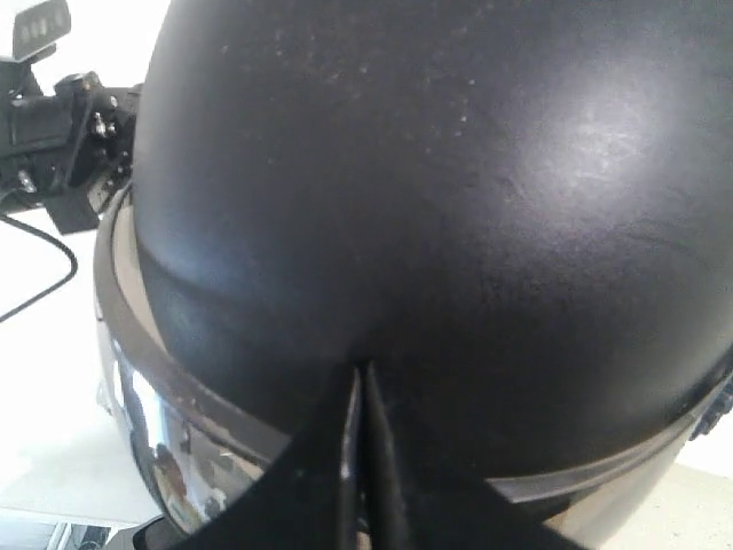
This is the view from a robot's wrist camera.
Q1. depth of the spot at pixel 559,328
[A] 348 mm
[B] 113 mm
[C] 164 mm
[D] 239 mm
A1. B

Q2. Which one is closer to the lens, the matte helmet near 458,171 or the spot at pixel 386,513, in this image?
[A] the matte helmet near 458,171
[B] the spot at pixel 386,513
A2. B

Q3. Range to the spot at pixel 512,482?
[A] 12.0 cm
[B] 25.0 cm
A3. A

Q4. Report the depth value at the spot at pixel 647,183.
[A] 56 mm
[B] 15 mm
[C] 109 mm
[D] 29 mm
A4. C

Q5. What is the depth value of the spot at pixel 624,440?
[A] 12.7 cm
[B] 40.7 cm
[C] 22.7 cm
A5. A

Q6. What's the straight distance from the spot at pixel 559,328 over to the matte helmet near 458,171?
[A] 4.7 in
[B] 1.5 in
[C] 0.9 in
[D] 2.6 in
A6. B

